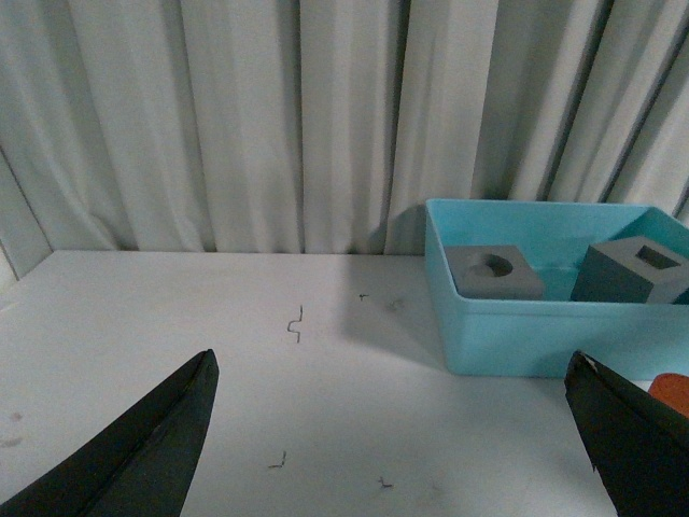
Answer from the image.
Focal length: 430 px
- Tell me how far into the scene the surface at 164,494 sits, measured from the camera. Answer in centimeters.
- 7.7 centimeters.
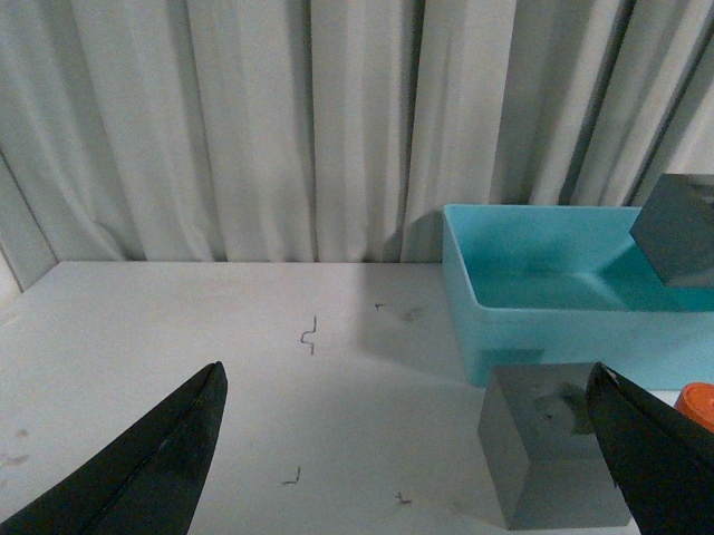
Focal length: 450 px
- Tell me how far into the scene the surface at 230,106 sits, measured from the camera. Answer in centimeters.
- 52.4 centimeters.
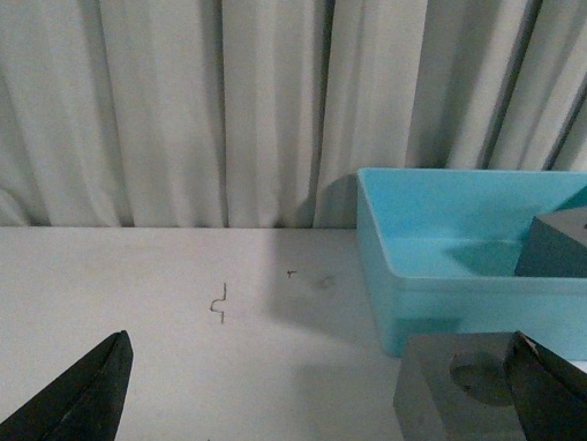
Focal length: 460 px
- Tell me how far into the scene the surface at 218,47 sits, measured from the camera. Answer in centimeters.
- 53.1 centimeters.
